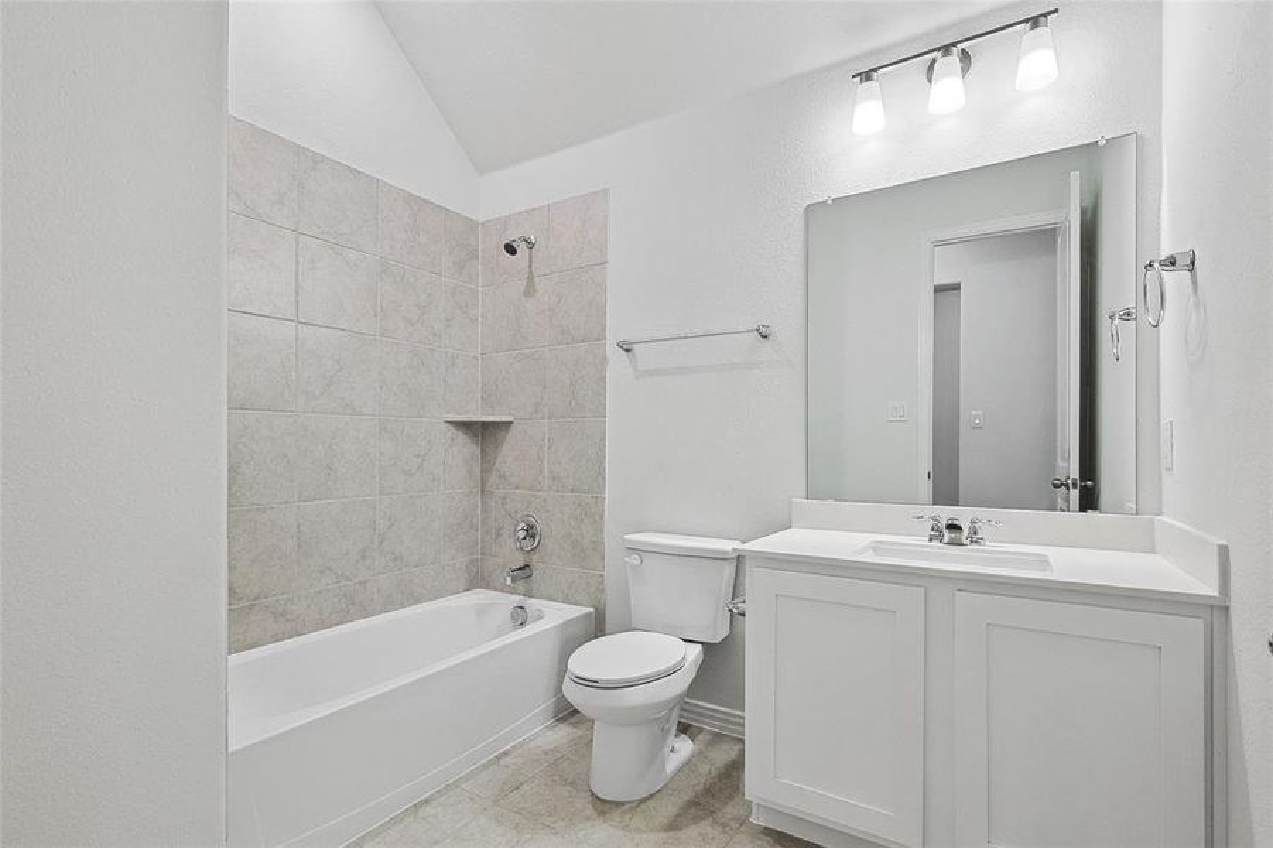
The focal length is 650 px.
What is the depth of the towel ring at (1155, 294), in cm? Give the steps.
Endpoints: (1153, 260), (1153, 328)
True size ≈ 15.6 cm
Size in the image = 328 - 260 = 68 px
Depth = focal length × true size / size in the image = 650 × 15.6 / 68 = 149.1 cm
